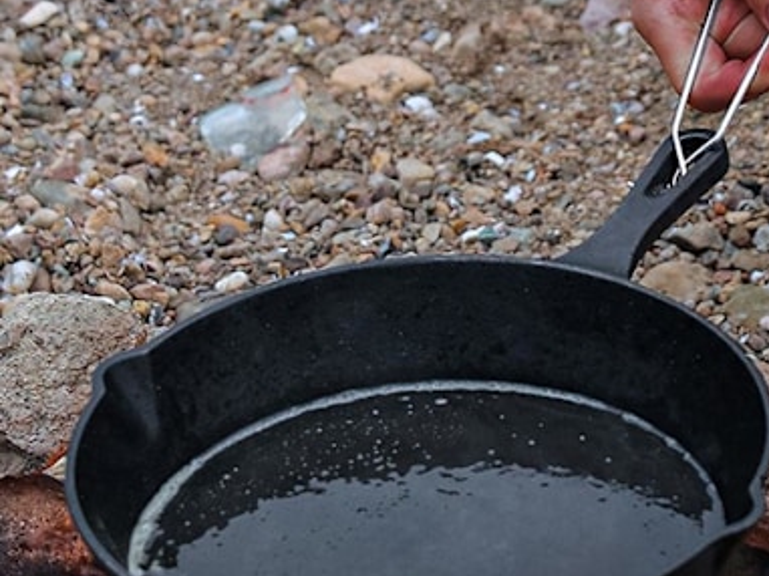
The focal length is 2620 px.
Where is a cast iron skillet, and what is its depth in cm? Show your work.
Location: (429, 478)
Edges: (91, 544), (767, 399)
Span in the image = √((767 − 91)² + (544 − 399)²) = 691 px
Actual span ≈ 20.3 cm
Distance from the camera = focal length × actual span / span in the image = 2620 × 20.3 / 691 = 77.0 cm
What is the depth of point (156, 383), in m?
0.762
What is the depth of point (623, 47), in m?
1.206
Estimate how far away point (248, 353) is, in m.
0.792
